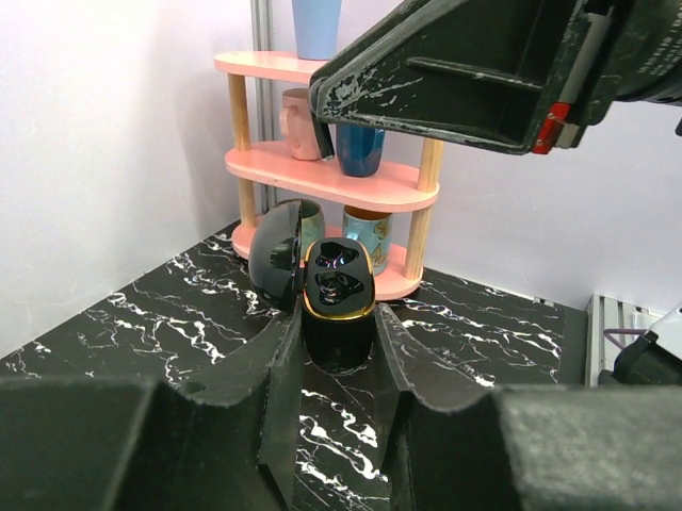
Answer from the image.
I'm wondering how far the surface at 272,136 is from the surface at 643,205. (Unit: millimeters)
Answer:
728
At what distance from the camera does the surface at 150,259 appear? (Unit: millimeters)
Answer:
773
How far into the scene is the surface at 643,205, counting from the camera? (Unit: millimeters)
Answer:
678
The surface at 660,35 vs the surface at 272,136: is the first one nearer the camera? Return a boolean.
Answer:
True
